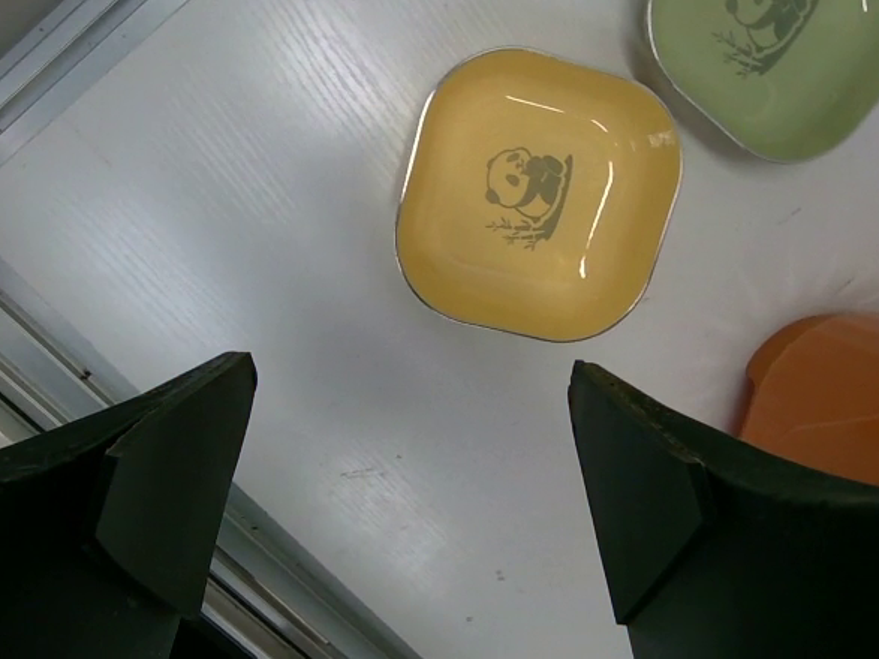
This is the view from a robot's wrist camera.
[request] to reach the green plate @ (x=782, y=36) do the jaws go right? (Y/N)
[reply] Y
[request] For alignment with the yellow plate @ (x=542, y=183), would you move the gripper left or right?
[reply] right
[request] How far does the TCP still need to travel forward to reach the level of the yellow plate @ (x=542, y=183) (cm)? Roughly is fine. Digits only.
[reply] 18
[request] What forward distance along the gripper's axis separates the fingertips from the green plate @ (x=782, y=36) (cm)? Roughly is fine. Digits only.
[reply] 25
